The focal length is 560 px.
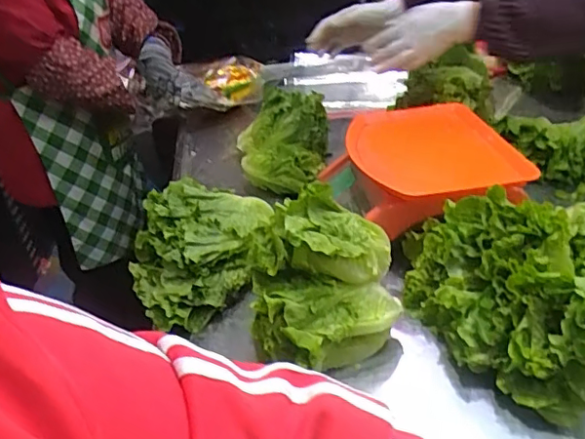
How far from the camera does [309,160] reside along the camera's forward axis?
1.02 m

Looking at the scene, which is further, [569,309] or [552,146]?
[552,146]

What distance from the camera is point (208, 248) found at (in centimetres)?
76.4

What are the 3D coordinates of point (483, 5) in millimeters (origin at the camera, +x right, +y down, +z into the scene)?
(300, -337, 881)

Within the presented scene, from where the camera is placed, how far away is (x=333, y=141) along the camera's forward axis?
1.28 metres

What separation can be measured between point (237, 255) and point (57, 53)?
0.62m

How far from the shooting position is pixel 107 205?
4.501 ft

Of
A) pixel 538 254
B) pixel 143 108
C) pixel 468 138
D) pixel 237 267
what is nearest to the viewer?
pixel 538 254

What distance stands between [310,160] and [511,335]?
53.7 centimetres

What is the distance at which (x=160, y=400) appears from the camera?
256 millimetres

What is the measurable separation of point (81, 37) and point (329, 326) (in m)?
0.91

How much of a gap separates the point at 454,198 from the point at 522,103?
845 millimetres

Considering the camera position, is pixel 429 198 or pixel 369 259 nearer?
pixel 369 259

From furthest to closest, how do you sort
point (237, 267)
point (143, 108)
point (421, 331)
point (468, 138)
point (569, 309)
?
point (143, 108)
point (468, 138)
point (237, 267)
point (421, 331)
point (569, 309)

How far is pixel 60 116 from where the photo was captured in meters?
1.23

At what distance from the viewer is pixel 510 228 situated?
24.74 inches

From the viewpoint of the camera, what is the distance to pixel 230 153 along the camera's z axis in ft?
4.54

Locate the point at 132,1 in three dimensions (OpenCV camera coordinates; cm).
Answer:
(-37.3, -50.7, 130.3)

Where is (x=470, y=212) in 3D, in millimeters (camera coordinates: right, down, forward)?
(221, -9, 694)

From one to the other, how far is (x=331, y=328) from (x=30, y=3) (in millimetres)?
864

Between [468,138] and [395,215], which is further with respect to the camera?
[468,138]

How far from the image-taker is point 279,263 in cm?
62.2

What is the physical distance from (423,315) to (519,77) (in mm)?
890
